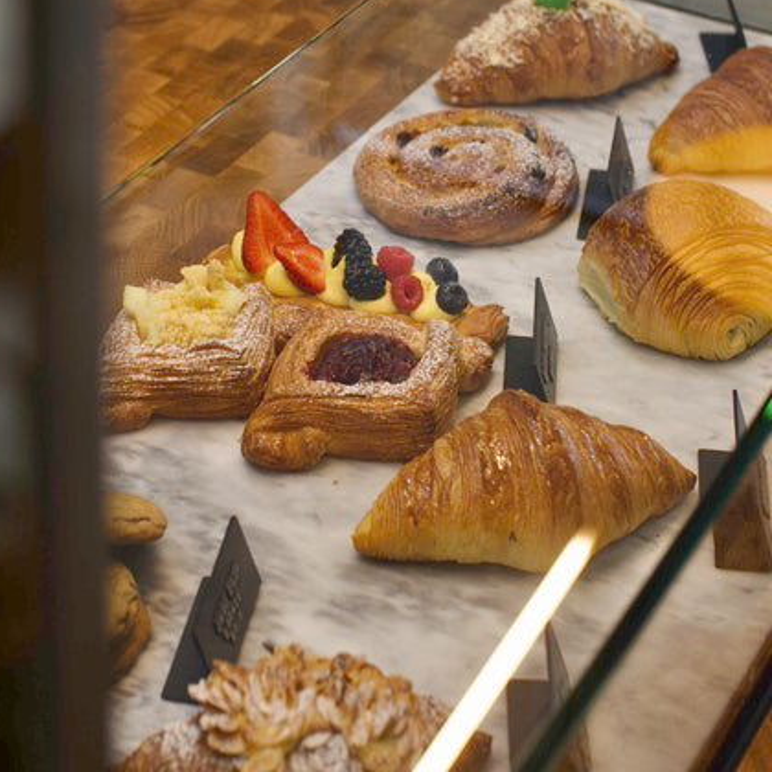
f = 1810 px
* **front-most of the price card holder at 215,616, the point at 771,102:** The price card holder at 215,616.
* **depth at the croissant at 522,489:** 78 centimetres.
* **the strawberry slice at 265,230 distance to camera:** 95 centimetres.
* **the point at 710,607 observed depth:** 78 centimetres.
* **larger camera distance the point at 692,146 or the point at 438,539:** The point at 692,146.
